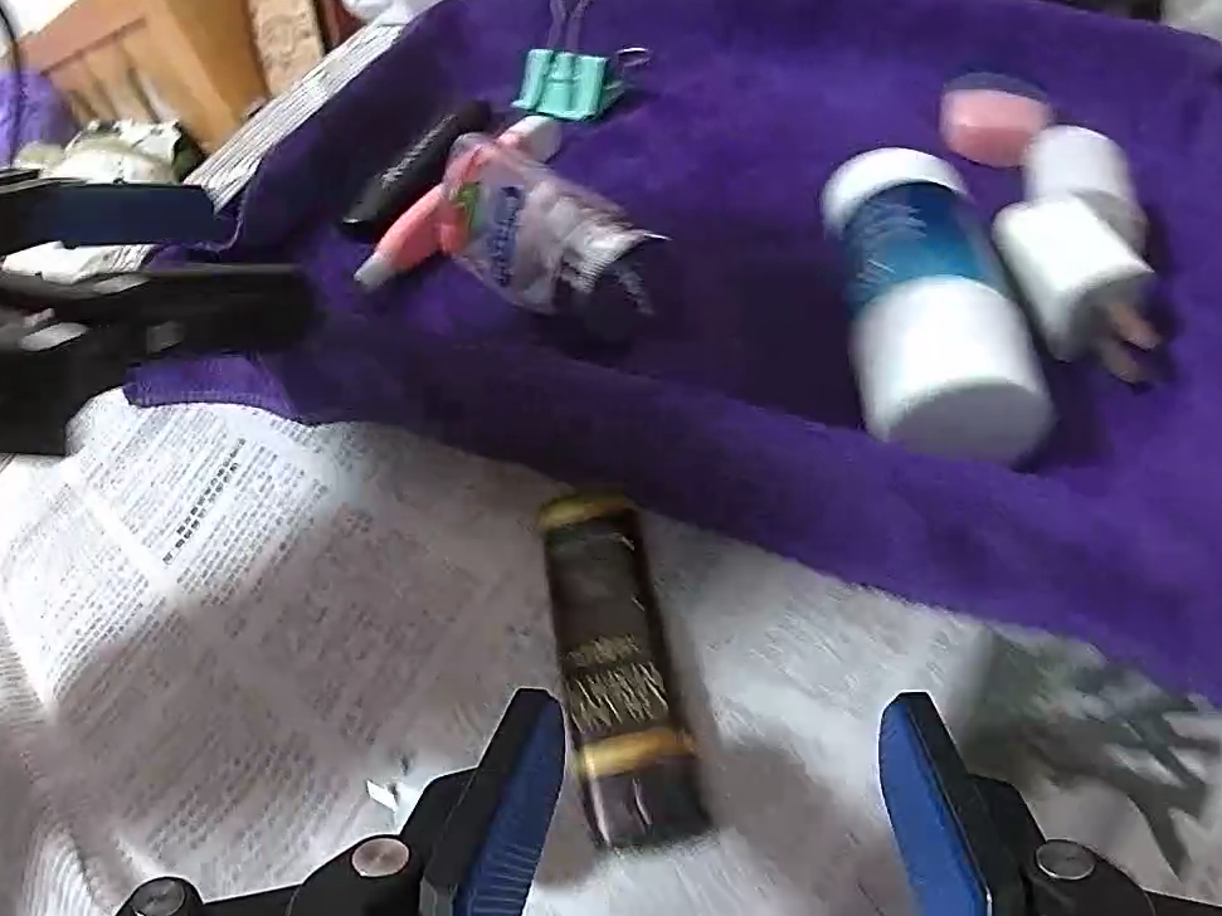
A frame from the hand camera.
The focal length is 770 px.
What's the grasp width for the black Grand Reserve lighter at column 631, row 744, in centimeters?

Probably around 2.2 centimeters.

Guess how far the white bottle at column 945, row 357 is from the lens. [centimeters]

13.6 centimeters, roughly.

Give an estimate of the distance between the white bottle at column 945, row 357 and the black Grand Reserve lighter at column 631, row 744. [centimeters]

About 9.3 centimeters, straight-line.

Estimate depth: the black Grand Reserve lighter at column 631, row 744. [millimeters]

It's about 140 millimeters away.

